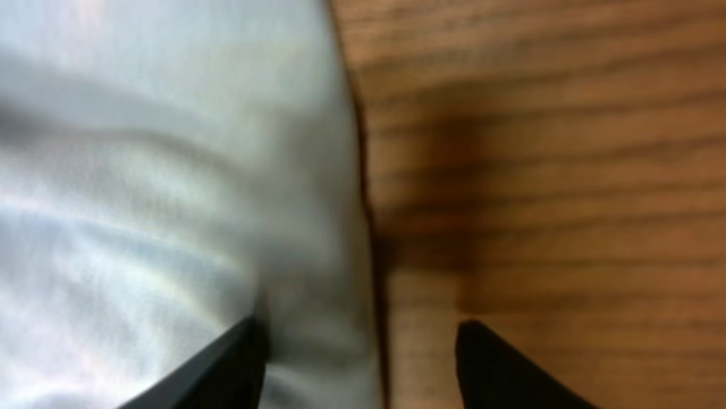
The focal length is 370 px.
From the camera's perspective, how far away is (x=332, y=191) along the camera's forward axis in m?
0.096

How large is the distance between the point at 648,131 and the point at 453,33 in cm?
5.3

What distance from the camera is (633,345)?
0.102m

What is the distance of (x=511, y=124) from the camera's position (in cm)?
9.2

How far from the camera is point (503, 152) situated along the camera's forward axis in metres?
0.094

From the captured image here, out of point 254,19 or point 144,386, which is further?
point 144,386

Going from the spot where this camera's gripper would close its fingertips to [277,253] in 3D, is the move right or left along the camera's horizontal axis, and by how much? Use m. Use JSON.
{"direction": "left", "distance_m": 0.021}

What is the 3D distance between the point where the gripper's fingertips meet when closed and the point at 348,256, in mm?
21

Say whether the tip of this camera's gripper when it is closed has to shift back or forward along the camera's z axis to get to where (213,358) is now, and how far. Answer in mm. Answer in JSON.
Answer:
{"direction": "back", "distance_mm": 26}

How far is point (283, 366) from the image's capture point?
99mm

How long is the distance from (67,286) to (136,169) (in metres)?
0.048

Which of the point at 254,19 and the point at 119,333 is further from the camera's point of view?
the point at 119,333

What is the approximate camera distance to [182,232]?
3.75 inches

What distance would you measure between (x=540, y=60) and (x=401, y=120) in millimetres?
36

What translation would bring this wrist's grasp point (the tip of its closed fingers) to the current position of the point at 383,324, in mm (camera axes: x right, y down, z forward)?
(7, 2, 16)

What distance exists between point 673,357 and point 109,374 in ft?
0.560

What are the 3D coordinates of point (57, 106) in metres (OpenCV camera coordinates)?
(-0.087, -0.028, 0.105)

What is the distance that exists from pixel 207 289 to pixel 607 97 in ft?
0.367

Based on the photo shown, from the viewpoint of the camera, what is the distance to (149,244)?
0.325ft

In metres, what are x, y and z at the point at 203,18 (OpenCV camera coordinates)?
(-0.040, -0.047, 0.093)

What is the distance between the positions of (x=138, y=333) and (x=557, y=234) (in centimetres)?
12.4

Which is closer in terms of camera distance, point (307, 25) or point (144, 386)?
point (307, 25)

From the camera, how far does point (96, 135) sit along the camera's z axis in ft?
0.344

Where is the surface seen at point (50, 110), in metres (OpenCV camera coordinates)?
(-0.090, -0.027, 0.106)

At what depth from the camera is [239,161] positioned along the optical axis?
0.315 ft
